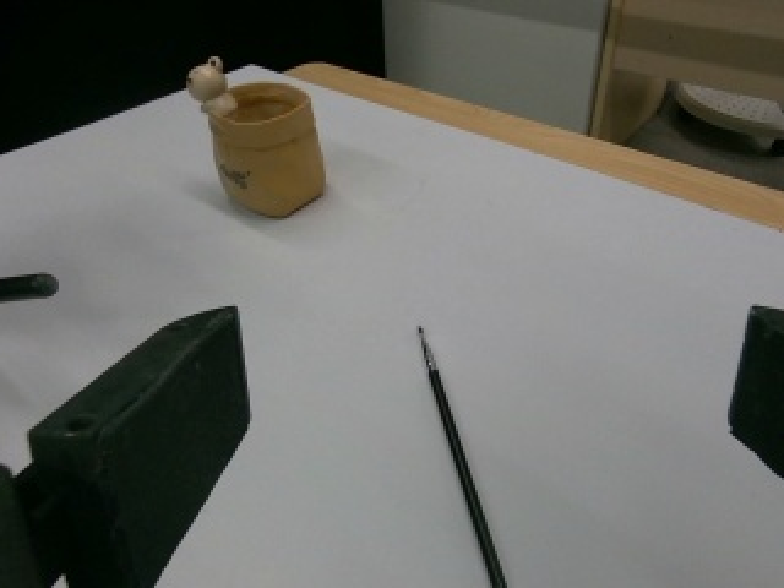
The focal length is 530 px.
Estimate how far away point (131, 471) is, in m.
0.060
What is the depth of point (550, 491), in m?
0.237
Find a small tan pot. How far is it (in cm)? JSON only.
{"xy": [268, 148], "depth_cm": 37.0}
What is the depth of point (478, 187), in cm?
43.0
